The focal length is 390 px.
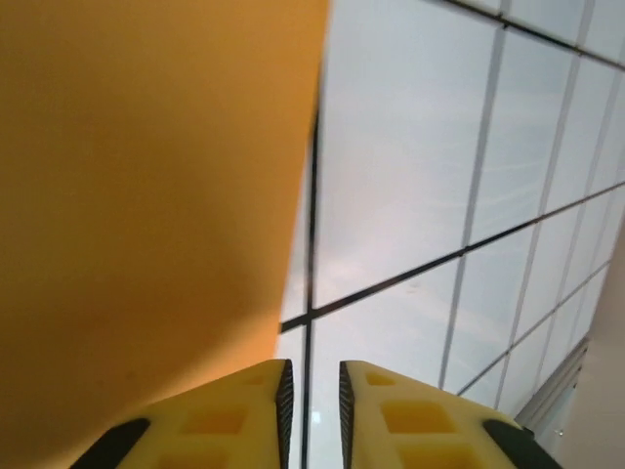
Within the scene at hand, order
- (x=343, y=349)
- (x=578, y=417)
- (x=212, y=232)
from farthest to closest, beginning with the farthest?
1. (x=578, y=417)
2. (x=343, y=349)
3. (x=212, y=232)

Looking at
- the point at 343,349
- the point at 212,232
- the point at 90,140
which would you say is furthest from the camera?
the point at 343,349

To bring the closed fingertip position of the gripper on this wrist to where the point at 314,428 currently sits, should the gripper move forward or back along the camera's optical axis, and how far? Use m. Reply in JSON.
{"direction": "forward", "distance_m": 0.050}

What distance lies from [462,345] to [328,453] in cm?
10.6

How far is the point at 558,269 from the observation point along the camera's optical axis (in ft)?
1.03

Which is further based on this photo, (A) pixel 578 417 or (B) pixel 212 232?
(A) pixel 578 417

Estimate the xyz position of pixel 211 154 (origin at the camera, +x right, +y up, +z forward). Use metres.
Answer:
(-0.023, 0.019, 0.088)

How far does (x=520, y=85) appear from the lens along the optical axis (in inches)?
7.21

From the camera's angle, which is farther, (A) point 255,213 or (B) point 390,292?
(B) point 390,292

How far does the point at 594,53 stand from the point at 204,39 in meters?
0.26

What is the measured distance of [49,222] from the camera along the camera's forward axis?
70 millimetres

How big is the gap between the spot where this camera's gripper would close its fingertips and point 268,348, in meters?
0.03

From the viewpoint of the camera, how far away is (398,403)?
0.07 m

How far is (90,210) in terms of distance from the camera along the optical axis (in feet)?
0.24

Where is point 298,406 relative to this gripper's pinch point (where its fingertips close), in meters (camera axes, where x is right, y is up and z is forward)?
(-0.006, -0.025, 0.041)

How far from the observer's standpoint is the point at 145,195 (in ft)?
0.26

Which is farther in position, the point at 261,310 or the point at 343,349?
the point at 343,349

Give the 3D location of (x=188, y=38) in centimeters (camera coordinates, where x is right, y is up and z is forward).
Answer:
(-2.5, 4.0, 7.8)

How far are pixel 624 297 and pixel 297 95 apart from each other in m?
0.56

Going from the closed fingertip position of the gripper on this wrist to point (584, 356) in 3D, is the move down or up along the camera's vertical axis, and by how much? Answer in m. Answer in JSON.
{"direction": "down", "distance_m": 0.131}

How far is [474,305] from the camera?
21.5 centimetres

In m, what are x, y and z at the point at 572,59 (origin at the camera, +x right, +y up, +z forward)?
(0.149, 0.101, 0.217)

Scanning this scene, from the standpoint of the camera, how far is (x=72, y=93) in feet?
0.22

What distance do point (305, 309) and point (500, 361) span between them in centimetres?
21.6

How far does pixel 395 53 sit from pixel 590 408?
63.6cm

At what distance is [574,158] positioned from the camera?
26.8 centimetres

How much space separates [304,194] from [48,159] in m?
0.06
